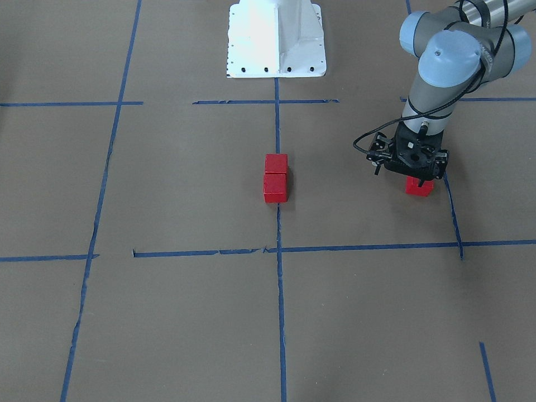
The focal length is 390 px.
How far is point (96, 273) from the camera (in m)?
0.799
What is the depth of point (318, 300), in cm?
79.4
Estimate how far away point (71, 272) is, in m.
0.799
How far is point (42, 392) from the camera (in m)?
0.704
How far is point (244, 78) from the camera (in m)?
1.019
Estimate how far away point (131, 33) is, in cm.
107.2
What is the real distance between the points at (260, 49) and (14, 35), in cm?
67.4
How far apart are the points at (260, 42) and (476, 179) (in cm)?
65.9
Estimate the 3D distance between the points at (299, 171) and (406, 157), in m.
0.336
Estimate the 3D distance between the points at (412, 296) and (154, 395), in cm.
53.6
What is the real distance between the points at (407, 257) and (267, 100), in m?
0.527
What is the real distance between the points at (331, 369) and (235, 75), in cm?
74.9
